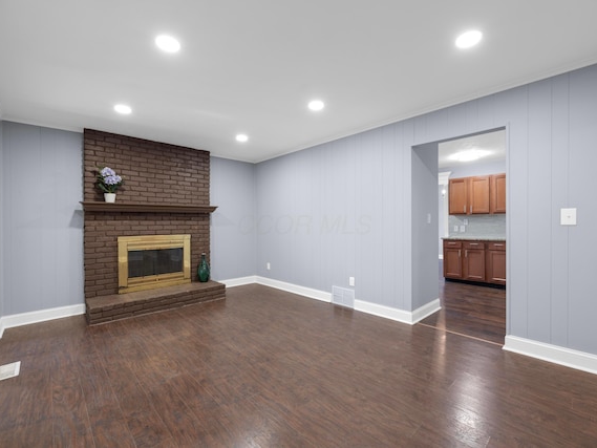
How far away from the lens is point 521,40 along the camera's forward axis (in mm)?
2031

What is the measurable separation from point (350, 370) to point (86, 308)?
3.50 meters

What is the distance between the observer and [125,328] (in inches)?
136

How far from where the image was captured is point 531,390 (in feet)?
6.79

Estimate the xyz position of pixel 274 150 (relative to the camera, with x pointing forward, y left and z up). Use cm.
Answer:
(518, 42, 131)

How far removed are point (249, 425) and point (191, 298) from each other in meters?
2.94

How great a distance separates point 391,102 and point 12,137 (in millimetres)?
4546

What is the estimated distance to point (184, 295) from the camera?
434 cm

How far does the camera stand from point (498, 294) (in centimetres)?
482

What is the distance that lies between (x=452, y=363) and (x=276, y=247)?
3592 millimetres

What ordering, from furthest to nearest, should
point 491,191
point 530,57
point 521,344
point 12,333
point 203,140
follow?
point 491,191
point 203,140
point 12,333
point 521,344
point 530,57

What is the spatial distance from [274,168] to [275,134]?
1.30 meters

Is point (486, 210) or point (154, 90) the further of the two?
point (486, 210)

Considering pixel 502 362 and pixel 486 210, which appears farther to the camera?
pixel 486 210

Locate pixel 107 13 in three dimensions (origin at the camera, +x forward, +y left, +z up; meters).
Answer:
(1.82, 1.17, 1.30)

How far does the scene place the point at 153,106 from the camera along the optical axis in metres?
3.27

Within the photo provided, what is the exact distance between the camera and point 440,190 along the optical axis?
24.7 ft

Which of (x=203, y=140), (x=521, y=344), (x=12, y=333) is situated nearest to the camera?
(x=521, y=344)

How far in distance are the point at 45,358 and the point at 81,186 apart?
2333 mm

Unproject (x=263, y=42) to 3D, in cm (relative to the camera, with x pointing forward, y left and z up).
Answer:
(210, 25, 131)

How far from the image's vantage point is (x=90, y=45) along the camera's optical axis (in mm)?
2143

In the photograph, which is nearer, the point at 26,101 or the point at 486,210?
the point at 26,101

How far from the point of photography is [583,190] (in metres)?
2.34
